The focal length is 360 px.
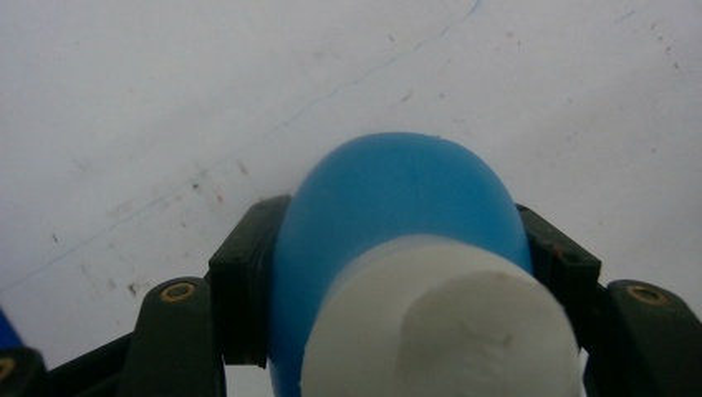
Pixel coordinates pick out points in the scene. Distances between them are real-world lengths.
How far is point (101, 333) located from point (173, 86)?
16.2 centimetres

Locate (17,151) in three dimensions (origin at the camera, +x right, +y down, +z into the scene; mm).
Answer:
(-207, -29, 222)

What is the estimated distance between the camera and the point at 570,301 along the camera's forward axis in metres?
0.076

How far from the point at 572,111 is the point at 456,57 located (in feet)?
0.274

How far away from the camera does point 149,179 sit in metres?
0.224

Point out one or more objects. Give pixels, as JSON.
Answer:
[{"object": "blue bottle", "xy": [398, 205]}]

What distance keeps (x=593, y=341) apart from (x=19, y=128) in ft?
1.000

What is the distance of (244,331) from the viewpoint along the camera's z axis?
0.075m

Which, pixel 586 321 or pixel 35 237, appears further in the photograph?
pixel 35 237

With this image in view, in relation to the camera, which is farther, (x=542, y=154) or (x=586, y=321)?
(x=542, y=154)

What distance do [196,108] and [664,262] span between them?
31.9cm

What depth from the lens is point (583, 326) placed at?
0.076m

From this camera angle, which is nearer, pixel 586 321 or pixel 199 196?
pixel 586 321

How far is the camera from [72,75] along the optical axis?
0.728 feet

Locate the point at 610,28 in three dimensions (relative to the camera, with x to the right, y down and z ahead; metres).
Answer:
(0.169, -0.110, 0.231)

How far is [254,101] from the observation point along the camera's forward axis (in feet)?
0.738

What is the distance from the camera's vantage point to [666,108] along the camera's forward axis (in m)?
0.232

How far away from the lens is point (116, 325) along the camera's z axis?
0.224 m
